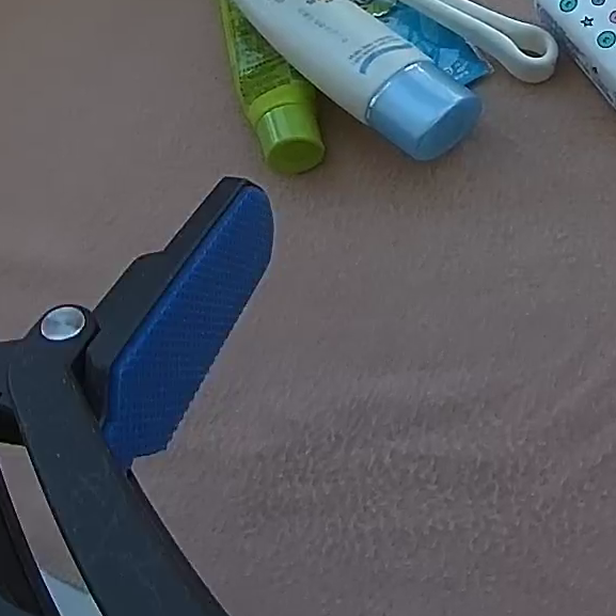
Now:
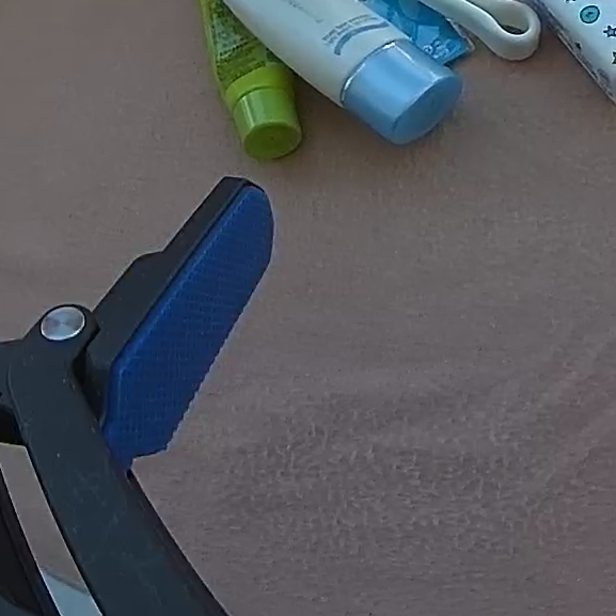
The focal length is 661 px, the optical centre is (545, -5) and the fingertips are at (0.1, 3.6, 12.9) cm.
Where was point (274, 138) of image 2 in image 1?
[298, 153]
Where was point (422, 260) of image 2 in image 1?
[441, 272]
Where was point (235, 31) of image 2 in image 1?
[258, 48]
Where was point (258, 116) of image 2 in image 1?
[282, 132]
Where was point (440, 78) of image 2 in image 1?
[461, 98]
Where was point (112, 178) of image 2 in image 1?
[131, 187]
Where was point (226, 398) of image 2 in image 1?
[245, 403]
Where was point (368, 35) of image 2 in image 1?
[392, 56]
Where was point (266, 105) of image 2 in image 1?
[290, 121]
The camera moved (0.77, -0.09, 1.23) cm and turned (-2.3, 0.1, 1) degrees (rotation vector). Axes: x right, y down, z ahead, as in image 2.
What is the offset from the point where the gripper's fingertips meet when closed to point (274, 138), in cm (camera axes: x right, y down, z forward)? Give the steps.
In image 1: (298, 153)
Lens distortion: too large to triangulate
Depth ~ 26.0 cm
Right of the camera ~ -11.6 cm
Down from the camera ~ 6.1 cm
Offset = (right, down, depth) - fingertips = (-11.6, 6.1, 26.0) - (0.1, 3.6, 12.9) = (-11.7, 2.5, 13.1) cm
Would the fingertips close on that exact spot? no
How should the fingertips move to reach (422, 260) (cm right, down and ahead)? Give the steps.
In image 1: (441, 272)
Lens distortion: too large to triangulate
Depth ~ 24.1 cm
Right of the camera ~ -4.8 cm
Down from the camera ~ 10.4 cm
Offset = (right, down, depth) - fingertips = (-4.8, 10.4, 24.1) - (0.1, 3.6, 12.9) = (-4.9, 6.8, 11.2) cm
Would the fingertips close on that exact spot? no
